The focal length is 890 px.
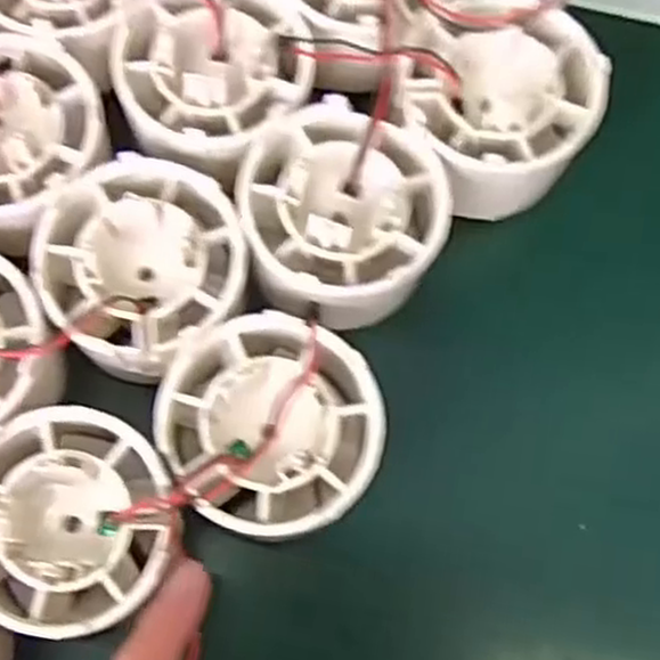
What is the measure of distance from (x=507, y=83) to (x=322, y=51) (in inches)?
2.04

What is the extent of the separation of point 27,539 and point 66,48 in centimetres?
12.9

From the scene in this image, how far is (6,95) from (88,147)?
3.1 centimetres

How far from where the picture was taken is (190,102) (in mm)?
235

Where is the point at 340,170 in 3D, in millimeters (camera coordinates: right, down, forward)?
(2, -42, 237)

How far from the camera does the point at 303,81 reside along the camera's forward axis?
23.7cm

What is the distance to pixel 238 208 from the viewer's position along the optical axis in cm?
22.2

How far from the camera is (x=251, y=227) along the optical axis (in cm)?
22.3

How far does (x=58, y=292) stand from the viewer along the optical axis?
22.5 cm

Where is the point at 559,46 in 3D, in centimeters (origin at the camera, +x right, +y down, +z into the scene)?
(5.9, -7.4, 24.5)

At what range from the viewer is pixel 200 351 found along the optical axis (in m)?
0.211

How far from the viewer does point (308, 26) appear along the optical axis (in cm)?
24.2

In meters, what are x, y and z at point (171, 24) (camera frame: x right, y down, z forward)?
(-0.043, -0.082, 0.242)

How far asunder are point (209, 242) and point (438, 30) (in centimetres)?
8.5

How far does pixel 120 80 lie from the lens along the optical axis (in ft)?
0.762

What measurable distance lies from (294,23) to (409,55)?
3.2cm

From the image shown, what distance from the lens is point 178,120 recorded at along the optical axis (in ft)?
0.769

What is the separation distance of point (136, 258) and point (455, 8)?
0.106 metres
